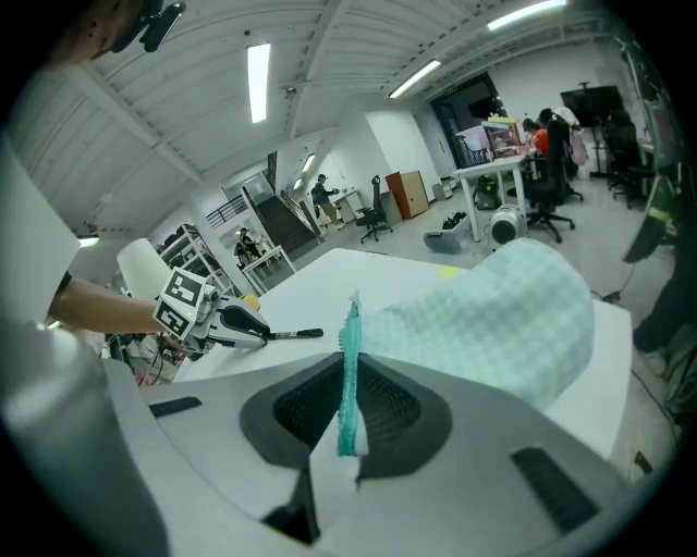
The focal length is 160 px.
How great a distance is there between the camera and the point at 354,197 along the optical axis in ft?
13.71

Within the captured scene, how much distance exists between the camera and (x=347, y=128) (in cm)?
296.6

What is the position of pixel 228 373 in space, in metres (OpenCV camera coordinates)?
(-0.231, 0.186, 0.241)

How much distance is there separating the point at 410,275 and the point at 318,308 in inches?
6.91

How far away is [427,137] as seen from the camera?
3219mm

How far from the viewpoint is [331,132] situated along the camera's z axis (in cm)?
329.1

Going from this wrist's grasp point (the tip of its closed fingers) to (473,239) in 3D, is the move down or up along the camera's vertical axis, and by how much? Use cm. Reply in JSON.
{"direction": "up", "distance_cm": 44.3}

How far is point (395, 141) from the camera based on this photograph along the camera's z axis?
2824mm

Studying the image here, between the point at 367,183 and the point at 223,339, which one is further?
the point at 367,183

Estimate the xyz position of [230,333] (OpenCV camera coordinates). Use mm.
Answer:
(-202, 98, 232)

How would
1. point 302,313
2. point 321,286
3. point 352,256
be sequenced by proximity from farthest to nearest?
1. point 352,256
2. point 321,286
3. point 302,313

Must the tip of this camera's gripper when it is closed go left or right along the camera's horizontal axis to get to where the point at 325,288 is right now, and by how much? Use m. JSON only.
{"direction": "left", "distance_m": 0.051}

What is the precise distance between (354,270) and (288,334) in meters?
0.20

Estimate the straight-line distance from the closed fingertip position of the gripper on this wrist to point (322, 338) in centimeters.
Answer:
13.0

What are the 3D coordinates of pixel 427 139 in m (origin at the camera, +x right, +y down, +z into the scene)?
(1.938, -3.438, 3.243)

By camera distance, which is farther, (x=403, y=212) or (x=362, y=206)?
(x=362, y=206)

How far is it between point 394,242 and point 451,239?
1168 mm

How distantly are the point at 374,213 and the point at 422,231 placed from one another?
1.02 metres

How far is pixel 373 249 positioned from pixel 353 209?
2.13 metres

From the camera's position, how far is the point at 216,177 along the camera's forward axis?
2.41 m

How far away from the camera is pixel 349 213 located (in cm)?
450.6

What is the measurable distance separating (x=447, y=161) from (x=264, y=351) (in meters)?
5.46

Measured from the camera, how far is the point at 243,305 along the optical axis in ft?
0.93

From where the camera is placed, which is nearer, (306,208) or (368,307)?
(368,307)

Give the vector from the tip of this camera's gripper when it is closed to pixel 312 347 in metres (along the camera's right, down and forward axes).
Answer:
(-0.048, 0.050, 0.113)

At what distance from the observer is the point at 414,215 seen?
3.22 meters

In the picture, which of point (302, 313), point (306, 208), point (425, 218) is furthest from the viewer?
point (306, 208)
